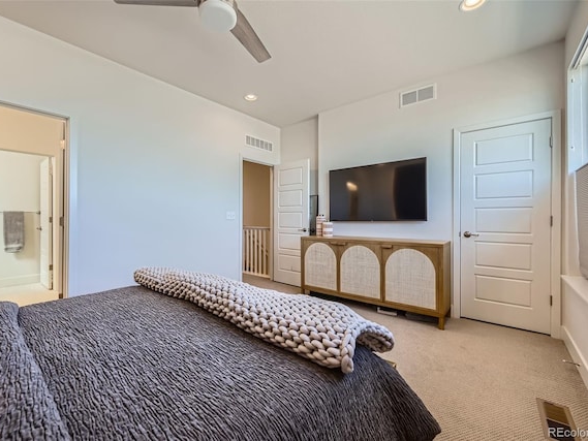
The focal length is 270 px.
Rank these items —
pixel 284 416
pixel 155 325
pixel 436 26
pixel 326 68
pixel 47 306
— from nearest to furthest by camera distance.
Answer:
pixel 284 416 < pixel 155 325 < pixel 47 306 < pixel 436 26 < pixel 326 68

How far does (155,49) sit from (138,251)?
2.00 m

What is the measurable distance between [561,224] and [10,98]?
187 inches

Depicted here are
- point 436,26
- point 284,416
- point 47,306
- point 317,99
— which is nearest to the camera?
point 284,416

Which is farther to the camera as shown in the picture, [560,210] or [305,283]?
[305,283]

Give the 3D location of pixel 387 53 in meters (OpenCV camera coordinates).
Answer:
(0.87, -1.58, 2.58)

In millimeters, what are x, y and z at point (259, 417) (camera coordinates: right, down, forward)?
(-74, 419, 572)

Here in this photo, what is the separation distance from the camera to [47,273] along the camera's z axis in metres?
3.96

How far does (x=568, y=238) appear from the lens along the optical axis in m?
2.32

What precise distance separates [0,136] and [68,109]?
1.79 meters

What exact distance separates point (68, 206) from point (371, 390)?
2.81 metres

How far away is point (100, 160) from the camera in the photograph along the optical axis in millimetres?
2576

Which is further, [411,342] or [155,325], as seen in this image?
[411,342]

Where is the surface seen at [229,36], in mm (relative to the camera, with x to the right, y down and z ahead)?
(-553, -1573, 2292)

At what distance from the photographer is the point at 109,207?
263 cm

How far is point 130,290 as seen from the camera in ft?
5.00

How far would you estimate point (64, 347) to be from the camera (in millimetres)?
819

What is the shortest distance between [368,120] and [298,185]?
1.33 meters

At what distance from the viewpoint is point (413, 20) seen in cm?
217

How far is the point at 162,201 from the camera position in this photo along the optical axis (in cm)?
306

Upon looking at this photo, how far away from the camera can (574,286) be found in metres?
1.94

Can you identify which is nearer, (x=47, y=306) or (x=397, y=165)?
(x=47, y=306)

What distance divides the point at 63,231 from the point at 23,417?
2.56 m
